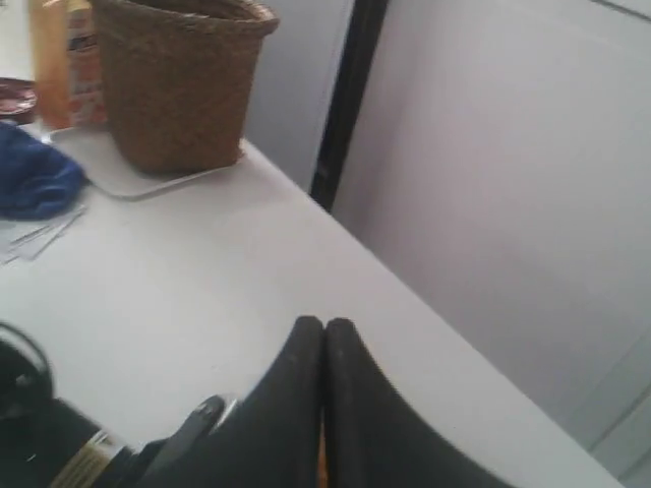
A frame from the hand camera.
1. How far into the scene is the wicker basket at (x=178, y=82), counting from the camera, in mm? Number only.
614
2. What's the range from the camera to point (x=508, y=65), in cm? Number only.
95.8
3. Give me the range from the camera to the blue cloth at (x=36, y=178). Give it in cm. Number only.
59.7
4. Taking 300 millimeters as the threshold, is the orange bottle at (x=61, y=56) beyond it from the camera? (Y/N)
Y.
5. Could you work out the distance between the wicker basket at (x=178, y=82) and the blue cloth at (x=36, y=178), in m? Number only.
0.201
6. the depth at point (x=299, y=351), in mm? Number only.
98
